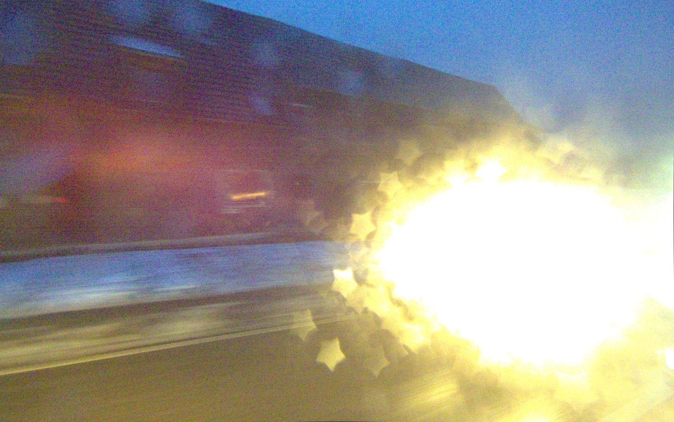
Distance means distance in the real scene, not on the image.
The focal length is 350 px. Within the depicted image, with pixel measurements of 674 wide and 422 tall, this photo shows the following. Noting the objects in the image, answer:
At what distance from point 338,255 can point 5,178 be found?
29.1 ft

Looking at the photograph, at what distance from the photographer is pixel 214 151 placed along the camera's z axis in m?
11.8

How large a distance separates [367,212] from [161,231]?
847 centimetres

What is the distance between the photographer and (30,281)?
6172mm

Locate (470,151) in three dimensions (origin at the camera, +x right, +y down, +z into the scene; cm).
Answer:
(761, -346, 2000)

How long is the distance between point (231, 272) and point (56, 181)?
6368mm

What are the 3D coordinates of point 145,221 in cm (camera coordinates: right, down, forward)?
(-605, 24, 1075)

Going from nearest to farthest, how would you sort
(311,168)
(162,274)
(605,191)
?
(605,191) → (162,274) → (311,168)

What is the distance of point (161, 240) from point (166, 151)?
2722mm

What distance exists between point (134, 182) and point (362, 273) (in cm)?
762

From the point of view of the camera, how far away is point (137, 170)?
417 inches

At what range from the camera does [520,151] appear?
75.7 ft

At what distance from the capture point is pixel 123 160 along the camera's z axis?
10.3 meters

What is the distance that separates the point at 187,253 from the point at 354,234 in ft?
22.3

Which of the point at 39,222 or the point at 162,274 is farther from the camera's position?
the point at 39,222

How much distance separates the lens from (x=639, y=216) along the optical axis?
16.6ft

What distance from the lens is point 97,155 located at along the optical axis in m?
9.98

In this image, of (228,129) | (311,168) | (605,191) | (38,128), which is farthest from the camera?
(311,168)

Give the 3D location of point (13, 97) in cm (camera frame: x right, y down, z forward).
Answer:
(-817, -278, 868)

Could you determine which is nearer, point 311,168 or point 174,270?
point 174,270

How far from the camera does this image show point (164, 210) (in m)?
11.0

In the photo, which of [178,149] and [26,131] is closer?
[26,131]

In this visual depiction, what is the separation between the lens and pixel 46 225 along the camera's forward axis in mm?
9485
